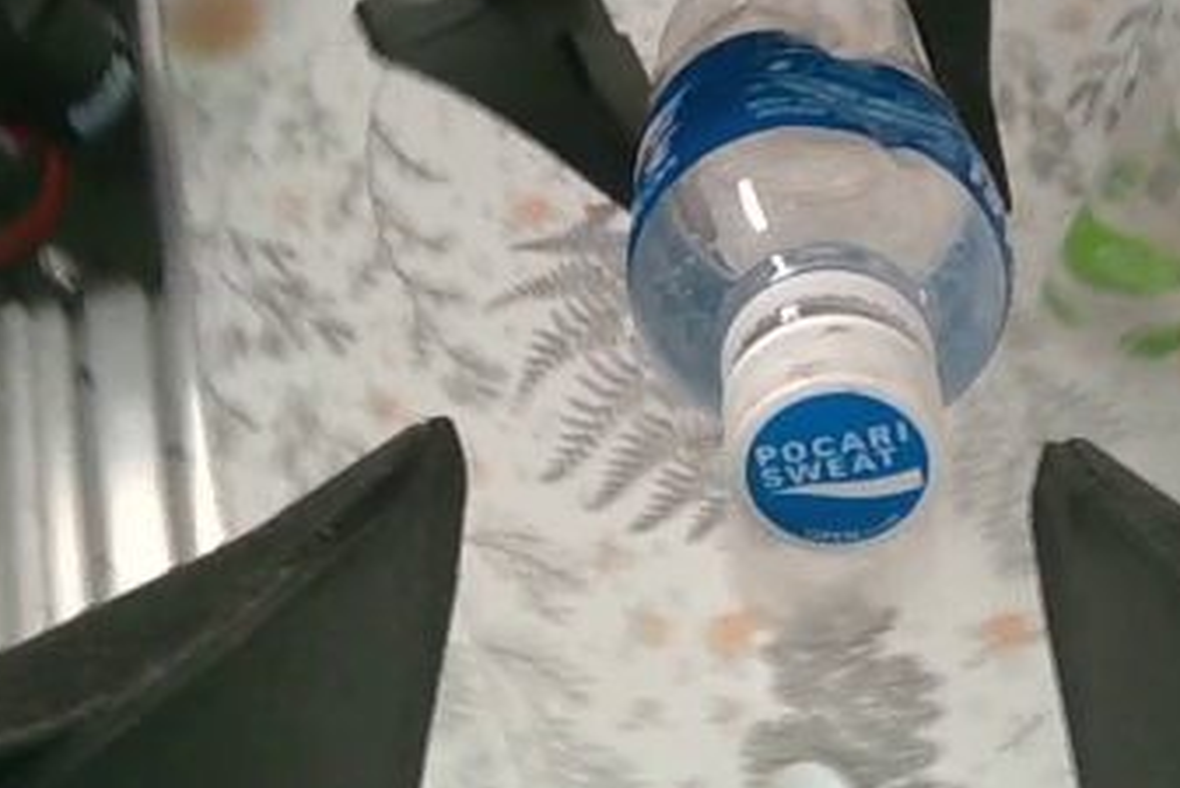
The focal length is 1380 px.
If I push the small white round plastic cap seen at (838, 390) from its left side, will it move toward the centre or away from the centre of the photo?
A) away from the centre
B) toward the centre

A

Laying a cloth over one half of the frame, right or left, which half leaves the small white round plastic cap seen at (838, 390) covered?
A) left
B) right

B

